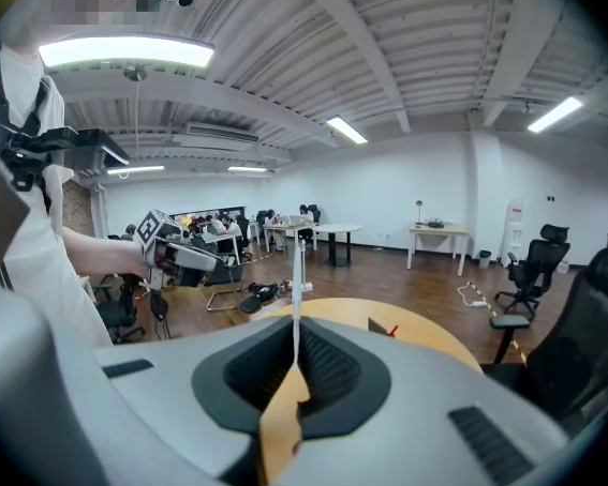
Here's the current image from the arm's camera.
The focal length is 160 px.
How far does the camera sit from point column 260, row 214? Round it. approx. 487 cm
how far apart point column 388, row 256 and point column 260, row 214
Round it. approx. 377 cm
Estimate the camera's range to point column 319, row 107. Round it. approx. 234 cm
Need to know how much deeper point column 330, row 191 is than point column 247, row 270. Round it. approx. 85 cm
what is distance between point column 247, row 270 and point column 319, row 107
Round it. approx. 358 cm
Where along the depth axis is point column 251, row 248, counting from the camera? Round it. approx. 505 cm
